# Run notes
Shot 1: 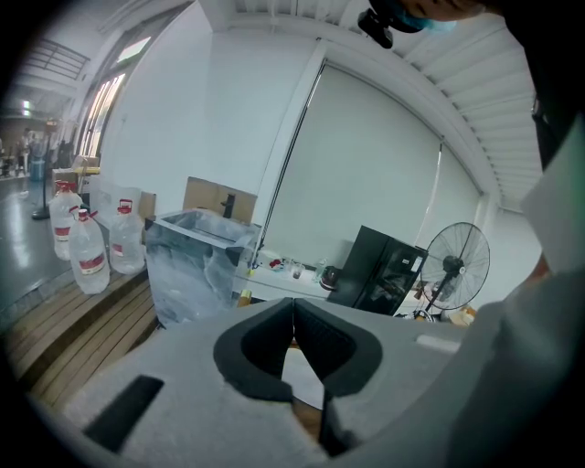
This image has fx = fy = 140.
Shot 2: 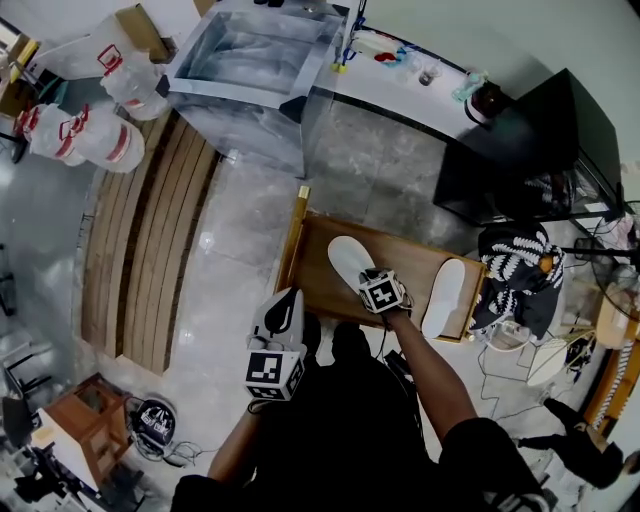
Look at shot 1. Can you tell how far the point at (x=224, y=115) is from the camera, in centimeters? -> 83.2 cm
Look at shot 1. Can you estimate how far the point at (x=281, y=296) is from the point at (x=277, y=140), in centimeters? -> 132.3 cm
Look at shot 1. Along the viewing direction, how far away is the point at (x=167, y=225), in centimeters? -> 49.4 cm
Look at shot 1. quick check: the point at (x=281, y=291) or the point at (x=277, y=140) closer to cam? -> the point at (x=277, y=140)
